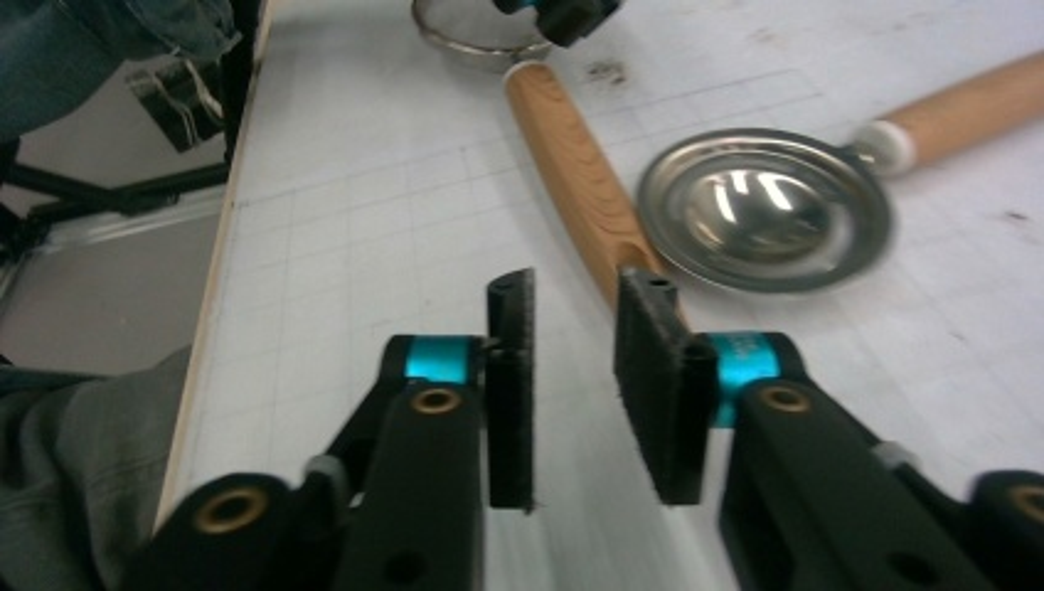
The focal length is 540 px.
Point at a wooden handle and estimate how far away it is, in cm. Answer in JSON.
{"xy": [582, 183], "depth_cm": 16.9}
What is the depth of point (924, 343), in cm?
14.1
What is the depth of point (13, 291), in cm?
120.2
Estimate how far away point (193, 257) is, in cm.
117.6
